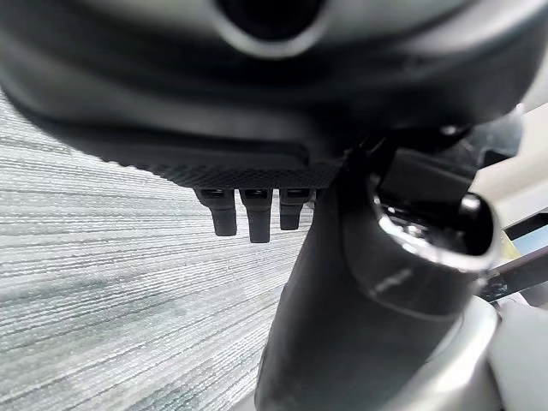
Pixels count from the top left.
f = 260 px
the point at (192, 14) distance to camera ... 40 mm
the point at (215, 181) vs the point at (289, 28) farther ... the point at (215, 181)
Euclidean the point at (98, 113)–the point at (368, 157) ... 61 mm
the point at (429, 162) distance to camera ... 60 mm
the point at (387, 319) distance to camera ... 73 mm
